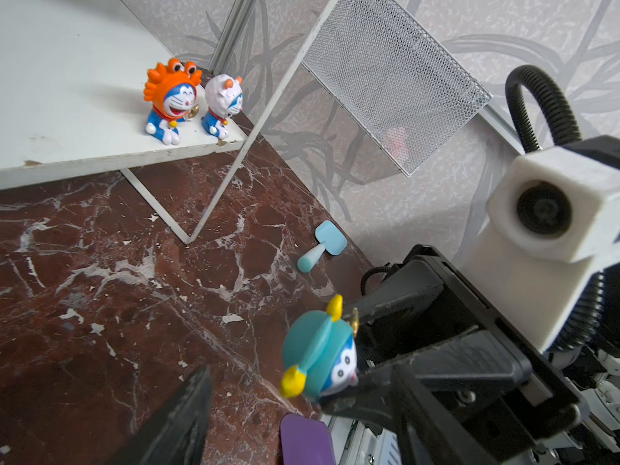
(1) Depth difference? the point at (173, 223) vs. the point at (0, 242).
1) 6.2 cm 2) 3.0 cm 3) 1.5 cm 4) 12.8 cm
Solution: 4
(2) How far does the camera sit from the point at (414, 389)?
1) 3.7 cm 2) 35.6 cm 3) 16.8 cm 4) 7.9 cm
Solution: 4
(3) Could you work out the distance between the point at (173, 223) and the point at (415, 259)?
1) 226.7 cm 2) 31.1 cm 3) 60.4 cm 4) 117.0 cm
Solution: 2
(4) Which one's nearer, the point at (415, 259) or the point at (545, 205)?
1) the point at (545, 205) 2) the point at (415, 259)
Solution: 1
(5) Give the depth of the point at (584, 264) relative to the camera.
1) 18.8 cm 2) 10.0 cm
Solution: 2
